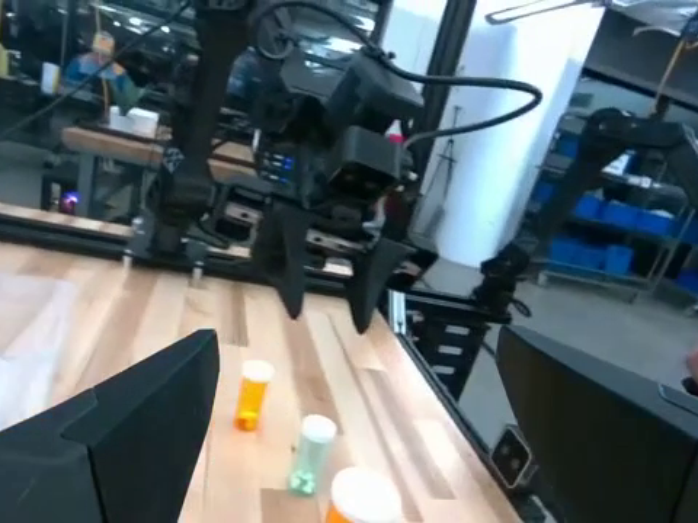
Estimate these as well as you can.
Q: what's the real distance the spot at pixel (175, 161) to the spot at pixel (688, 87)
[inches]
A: About 234.1 inches, straight-line.
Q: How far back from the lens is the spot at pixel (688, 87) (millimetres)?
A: The camera is 5044 millimetres from the spot at pixel (688, 87).
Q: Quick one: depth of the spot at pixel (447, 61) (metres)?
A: Roughly 0.761 metres.
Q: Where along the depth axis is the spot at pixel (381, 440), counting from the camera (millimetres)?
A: The spot at pixel (381, 440) sits about 480 millimetres away.
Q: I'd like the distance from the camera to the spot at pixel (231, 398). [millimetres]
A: 471 millimetres.
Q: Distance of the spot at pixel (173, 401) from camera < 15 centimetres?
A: Yes
